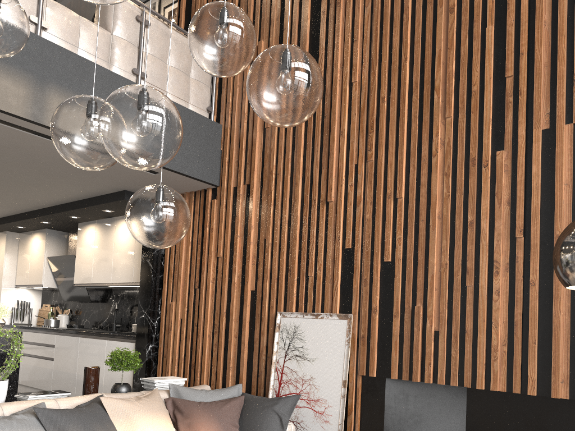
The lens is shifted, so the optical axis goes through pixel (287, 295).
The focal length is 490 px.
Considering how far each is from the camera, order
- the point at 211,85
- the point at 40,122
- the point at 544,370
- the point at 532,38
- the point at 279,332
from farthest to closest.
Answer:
1. the point at 211,85
2. the point at 279,332
3. the point at 40,122
4. the point at 532,38
5. the point at 544,370

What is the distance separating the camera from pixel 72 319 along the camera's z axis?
7.16 meters

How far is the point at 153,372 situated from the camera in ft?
16.6

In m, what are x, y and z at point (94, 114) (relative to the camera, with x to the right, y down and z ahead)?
(-0.60, -0.56, 1.53)

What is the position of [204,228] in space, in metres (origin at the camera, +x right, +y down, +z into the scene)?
(-0.82, -0.66, 4.84)

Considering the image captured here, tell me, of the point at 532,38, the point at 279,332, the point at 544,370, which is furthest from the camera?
the point at 279,332

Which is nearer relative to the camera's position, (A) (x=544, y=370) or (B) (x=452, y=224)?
(A) (x=544, y=370)

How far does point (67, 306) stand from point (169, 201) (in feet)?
20.5

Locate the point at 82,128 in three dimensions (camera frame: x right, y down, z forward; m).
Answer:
(-0.63, -0.52, 1.51)

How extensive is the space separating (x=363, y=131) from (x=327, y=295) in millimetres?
1289

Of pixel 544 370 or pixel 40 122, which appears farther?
pixel 40 122

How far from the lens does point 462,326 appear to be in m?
3.21

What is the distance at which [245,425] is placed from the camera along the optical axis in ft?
11.6

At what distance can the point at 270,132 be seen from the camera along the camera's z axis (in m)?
4.37

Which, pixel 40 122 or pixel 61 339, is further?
pixel 61 339

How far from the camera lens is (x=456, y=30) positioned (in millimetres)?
3395

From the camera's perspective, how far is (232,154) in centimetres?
463

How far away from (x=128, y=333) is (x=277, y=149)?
313cm

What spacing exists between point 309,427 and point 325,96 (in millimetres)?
2656

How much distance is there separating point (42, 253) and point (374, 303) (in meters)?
5.40

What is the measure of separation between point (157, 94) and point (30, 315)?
724 cm

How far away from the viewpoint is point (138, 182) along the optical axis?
15.6 feet

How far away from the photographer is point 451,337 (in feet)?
10.7
